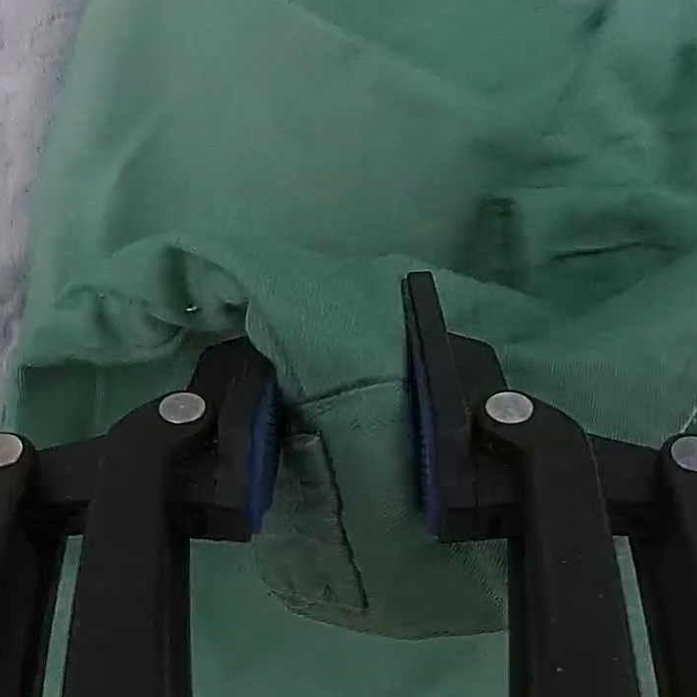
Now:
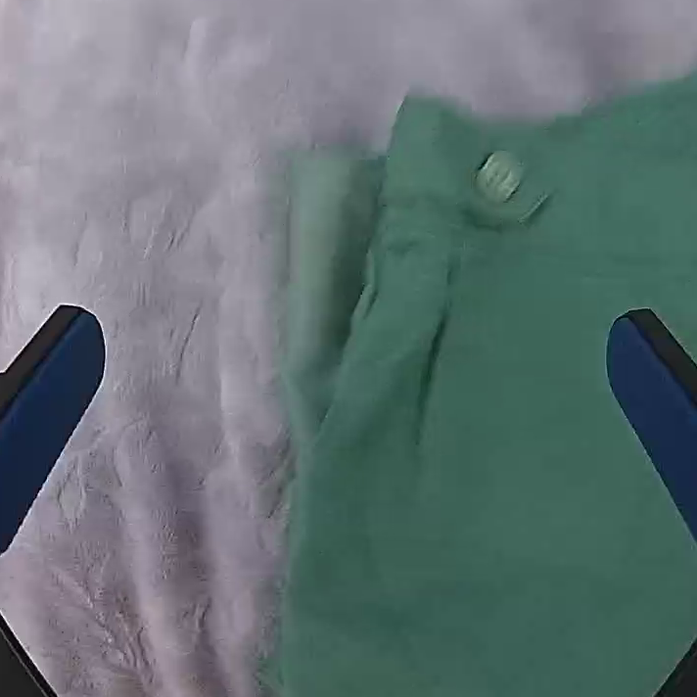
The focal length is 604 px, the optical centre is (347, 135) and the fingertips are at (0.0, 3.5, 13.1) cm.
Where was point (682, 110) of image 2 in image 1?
[547, 16]
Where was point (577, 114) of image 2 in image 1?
out of view
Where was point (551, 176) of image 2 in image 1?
[385, 30]
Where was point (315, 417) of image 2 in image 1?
[60, 232]
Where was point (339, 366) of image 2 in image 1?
[98, 173]
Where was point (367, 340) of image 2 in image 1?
[133, 147]
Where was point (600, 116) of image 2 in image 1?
out of view
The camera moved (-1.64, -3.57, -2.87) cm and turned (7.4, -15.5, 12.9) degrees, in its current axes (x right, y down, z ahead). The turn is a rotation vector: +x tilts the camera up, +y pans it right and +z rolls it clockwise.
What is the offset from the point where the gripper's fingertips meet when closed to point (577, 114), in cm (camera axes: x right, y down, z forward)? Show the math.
In image 1: out of view, so can't triangulate
Depth ≈ 25.3 cm
Right of the camera ≈ 10.2 cm
Down from the camera ≈ -0.9 cm
Offset = (right, down, depth) − fingertips = (10.2, -0.9, 25.3) − (0.0, 3.5, 13.1) = (10.2, -4.4, 12.2) cm
Between the fingers? no
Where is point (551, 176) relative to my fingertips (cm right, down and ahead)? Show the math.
In image 1: (385, 30)
Lens distortion: small
Without the rotation = (385, 30) rotated by (-7.4, 15.5, -12.9) degrees = (536, 81)
Disparity in y = 81 − 176 = -95 px
Pixels from centre = 81 − 135 = -54 px
Depth = (focal length × move down − pixels from centre × move ahead) ÷ disparity = (604 × (-3.57) − (-54) × (-2.87)) ÷ (-95) = (-2156.28 − 154.98) ÷ (-95) = -2311.26 ÷ (-95) = 24.3 cm
Right of the camera ≈ 8.6 cm
Down from the camera ≈ 1.7 cm
Offset = (right, down, depth) − fingertips = (8.6, 1.7, 24.3) − (0.0, 3.5, 13.1) = (8.6, -1.8, 11.2) cm
Between the fingers? no
